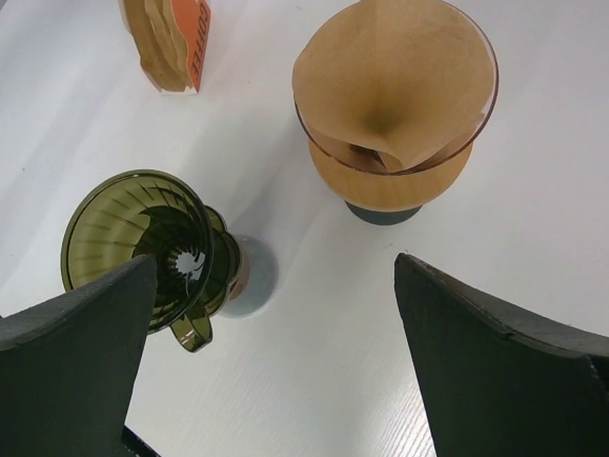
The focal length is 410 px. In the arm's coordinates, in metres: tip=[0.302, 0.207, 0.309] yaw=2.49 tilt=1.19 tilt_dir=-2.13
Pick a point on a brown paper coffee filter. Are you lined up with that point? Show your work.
Brown paper coffee filter: at (394, 77)
Spot straight below the gripper: (343, 311)
Offset right in the image ≈ 0.057 m
Offset up in the image ≈ 0.143 m
Image right, in the arm's axes = (cos(yaw), sin(yaw)) = (cos(2.49), sin(2.49)) = (-0.795, 0.606)
Image up, in the arm's axes = (-sin(yaw), cos(yaw)) = (-0.606, -0.795)
Move = offset right * image right + offset up * image up = 0.057 * (-0.795, 0.606) + 0.143 * (-0.606, -0.795) = (-0.132, -0.079) m
New position = tip + move = (0.302, 0.207) + (-0.132, -0.079) = (0.170, 0.128) m
Length of the move = sqrt((-0.132)^2 + (-0.079)^2) = 0.154 m
Lined up (within 0.02 m)? 0.154 >= 0.02, so no
